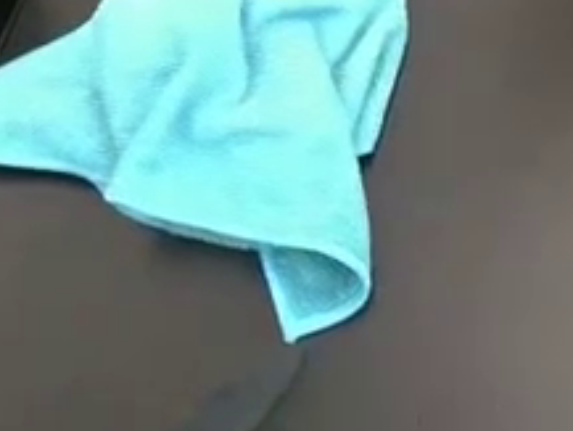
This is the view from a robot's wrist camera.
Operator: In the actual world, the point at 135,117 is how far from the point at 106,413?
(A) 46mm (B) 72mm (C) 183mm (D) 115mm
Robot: D
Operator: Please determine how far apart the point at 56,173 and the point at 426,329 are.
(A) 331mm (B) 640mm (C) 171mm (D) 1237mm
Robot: C
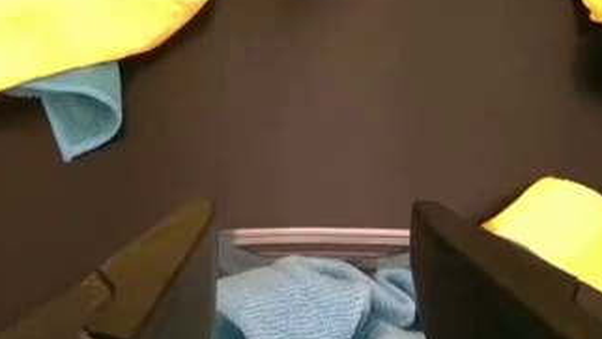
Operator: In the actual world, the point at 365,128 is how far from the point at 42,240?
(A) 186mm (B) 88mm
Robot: A
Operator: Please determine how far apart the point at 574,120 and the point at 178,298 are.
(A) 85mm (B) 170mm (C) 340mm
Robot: C
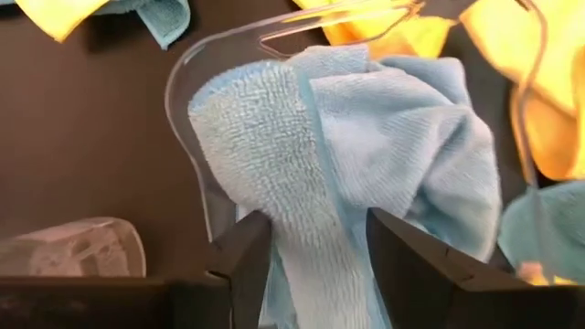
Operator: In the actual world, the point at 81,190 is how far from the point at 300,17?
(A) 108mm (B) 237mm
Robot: B
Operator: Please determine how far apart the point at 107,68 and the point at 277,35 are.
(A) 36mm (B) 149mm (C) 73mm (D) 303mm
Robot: B
